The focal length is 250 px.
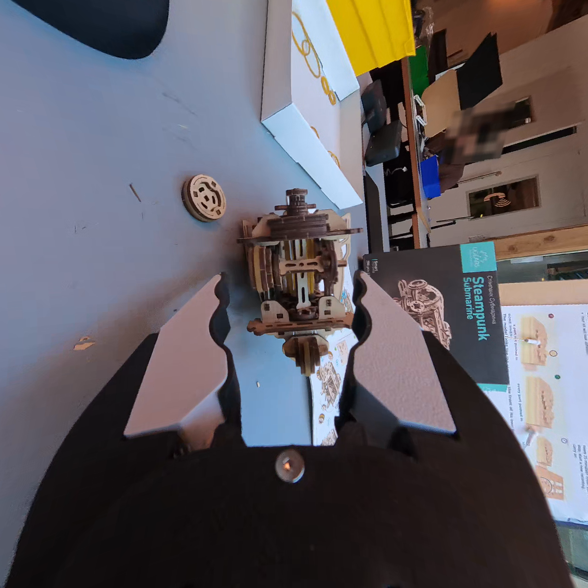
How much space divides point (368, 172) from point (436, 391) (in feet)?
1.708

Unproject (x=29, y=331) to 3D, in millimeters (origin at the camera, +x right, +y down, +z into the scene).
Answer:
(-95, 13, 88)

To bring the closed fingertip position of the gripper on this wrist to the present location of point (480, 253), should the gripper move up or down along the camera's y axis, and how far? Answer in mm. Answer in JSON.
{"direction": "up", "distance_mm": 42}

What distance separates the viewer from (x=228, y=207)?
173mm

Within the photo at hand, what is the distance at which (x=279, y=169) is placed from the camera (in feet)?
0.750

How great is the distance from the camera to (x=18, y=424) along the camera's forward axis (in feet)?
0.276

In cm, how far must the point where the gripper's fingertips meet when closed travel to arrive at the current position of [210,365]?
8.7

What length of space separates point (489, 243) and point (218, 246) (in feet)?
1.184

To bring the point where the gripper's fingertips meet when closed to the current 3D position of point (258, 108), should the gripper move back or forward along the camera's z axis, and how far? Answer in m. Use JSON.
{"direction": "forward", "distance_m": 0.057}

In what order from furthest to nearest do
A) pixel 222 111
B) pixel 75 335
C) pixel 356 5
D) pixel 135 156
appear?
pixel 356 5 > pixel 222 111 > pixel 135 156 > pixel 75 335

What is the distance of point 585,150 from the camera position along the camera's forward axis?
3.237 metres

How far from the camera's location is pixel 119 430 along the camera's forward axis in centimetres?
6.0

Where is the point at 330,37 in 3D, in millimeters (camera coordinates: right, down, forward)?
(45, -312, 301)

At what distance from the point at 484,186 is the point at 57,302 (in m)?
5.083

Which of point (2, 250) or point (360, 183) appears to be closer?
point (2, 250)

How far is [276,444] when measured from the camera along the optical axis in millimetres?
197

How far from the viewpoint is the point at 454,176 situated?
2.112 m

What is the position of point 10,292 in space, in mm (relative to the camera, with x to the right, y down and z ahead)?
(-98, -1, 85)

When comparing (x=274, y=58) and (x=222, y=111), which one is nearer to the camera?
(x=222, y=111)

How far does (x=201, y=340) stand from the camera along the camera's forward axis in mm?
86

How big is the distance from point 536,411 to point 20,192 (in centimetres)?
56.1

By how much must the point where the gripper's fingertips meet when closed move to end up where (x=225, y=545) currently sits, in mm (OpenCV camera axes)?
(-10, 54, -113)

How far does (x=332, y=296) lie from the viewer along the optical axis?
0.154 metres

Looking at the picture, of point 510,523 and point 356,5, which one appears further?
point 356,5

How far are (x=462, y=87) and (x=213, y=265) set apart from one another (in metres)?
2.221

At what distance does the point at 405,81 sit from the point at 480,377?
76.90 inches

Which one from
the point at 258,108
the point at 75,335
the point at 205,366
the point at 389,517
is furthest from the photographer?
the point at 258,108
